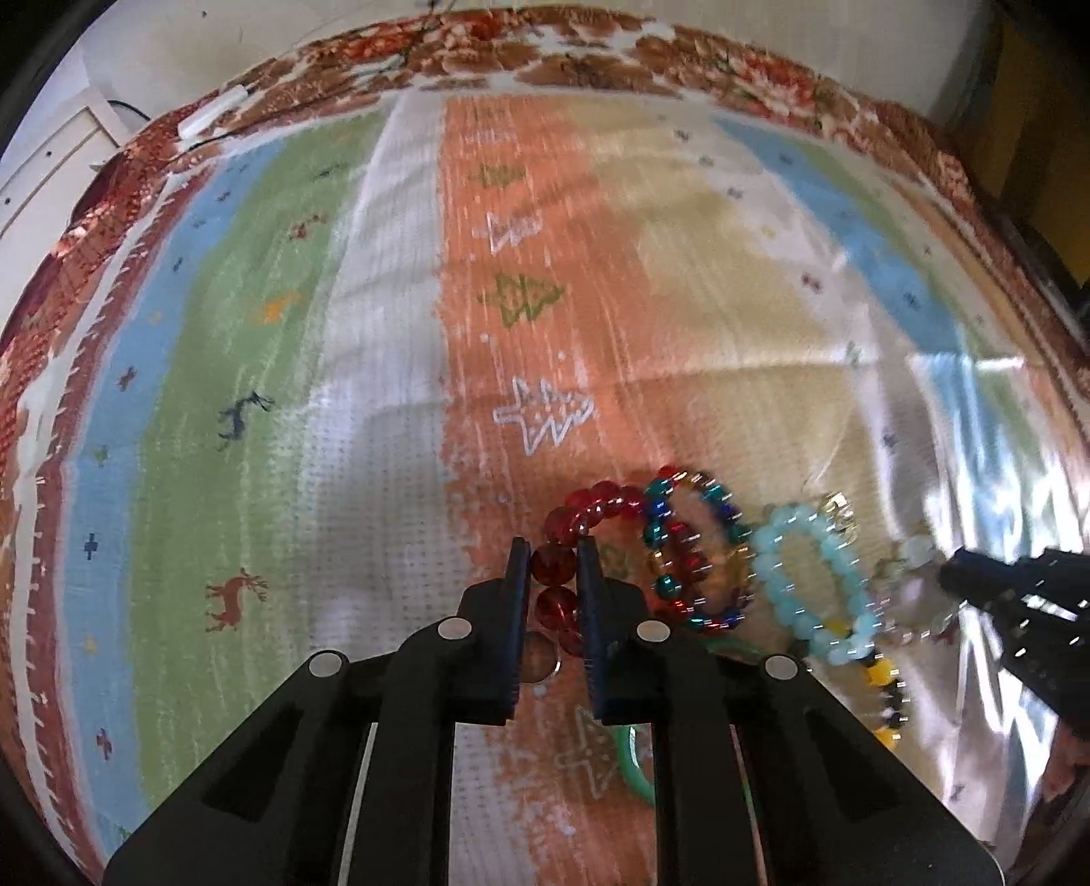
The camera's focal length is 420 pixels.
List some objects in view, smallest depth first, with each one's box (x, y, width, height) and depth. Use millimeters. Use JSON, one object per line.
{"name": "green bangle", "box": [612, 636, 156, 170], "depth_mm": 113}
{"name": "multicolored bead bracelet", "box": [643, 465, 108, 166], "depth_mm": 144}
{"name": "light blue bead bracelet", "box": [749, 504, 132, 161], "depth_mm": 156}

